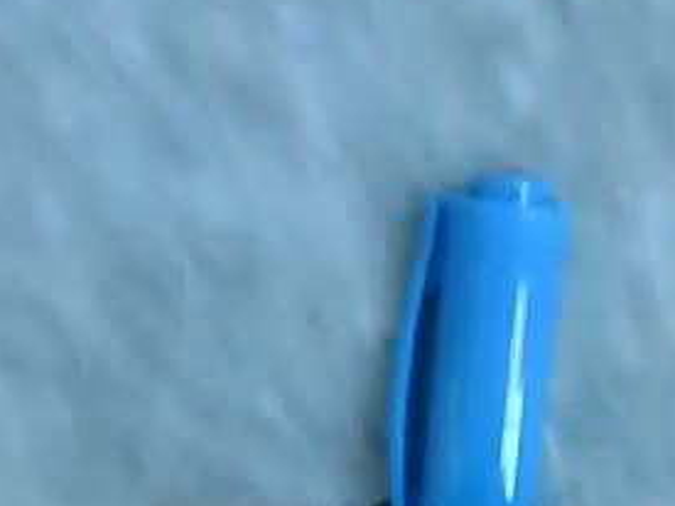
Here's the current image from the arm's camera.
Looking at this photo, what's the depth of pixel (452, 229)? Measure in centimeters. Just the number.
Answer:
11.8
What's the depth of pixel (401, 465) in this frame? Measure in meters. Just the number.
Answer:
0.124
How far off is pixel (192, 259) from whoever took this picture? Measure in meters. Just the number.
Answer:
0.127
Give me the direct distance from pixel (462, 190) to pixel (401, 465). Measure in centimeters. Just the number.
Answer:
3.2
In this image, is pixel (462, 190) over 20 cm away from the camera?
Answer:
No.
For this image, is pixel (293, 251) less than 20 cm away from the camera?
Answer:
Yes.
